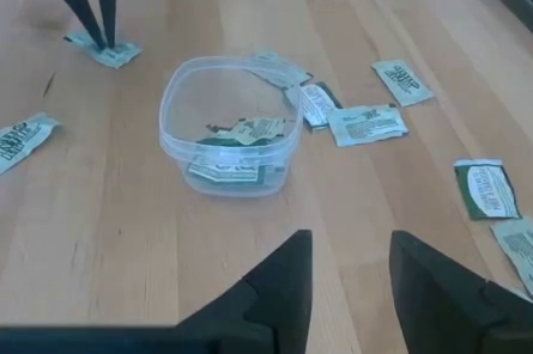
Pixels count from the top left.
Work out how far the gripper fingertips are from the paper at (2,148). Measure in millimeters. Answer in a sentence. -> The paper at (2,148) is 283 mm away.
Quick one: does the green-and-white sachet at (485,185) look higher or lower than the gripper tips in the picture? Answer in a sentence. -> In the picture, the green-and-white sachet at (485,185) appears higher than the gripper tips.
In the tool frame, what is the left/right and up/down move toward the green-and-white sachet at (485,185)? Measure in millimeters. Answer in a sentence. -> The gripper should go 113 mm to the right and 41 mm down.
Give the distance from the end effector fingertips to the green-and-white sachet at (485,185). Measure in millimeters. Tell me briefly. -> Around 207 mm to the green-and-white sachet at (485,185).
